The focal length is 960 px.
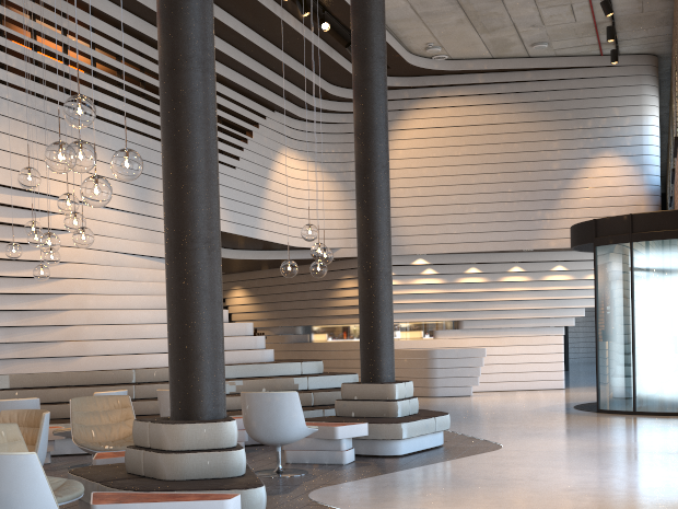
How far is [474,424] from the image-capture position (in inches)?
501

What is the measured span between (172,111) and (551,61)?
1309 centimetres

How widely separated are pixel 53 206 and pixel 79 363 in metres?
1.82

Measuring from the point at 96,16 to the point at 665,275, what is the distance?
8160 millimetres

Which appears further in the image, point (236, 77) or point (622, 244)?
point (236, 77)

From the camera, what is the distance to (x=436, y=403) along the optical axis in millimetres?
16609

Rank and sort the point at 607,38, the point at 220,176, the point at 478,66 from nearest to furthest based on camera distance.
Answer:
the point at 220,176 → the point at 607,38 → the point at 478,66

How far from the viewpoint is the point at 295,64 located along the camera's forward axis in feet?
53.3

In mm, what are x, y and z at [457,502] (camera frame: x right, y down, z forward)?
(858, 1785, 6857)

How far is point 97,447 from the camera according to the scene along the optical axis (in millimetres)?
7720

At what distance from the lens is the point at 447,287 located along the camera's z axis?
62.4 ft

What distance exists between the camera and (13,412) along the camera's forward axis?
22.6 feet

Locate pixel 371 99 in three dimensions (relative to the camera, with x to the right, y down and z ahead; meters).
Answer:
(0.33, -1.64, 10.57)

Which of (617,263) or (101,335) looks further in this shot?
(617,263)

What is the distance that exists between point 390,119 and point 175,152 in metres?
12.6

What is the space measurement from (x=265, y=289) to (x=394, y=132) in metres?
4.86

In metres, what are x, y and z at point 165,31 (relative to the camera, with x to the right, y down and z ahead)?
(-1.13, -1.43, 6.38)

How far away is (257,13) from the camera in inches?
549

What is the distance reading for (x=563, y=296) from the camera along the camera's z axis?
19374 millimetres

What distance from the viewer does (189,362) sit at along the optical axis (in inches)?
243

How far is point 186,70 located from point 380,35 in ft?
15.4

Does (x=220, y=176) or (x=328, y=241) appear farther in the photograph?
(x=328, y=241)

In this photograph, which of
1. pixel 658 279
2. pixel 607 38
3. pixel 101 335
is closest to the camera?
pixel 101 335
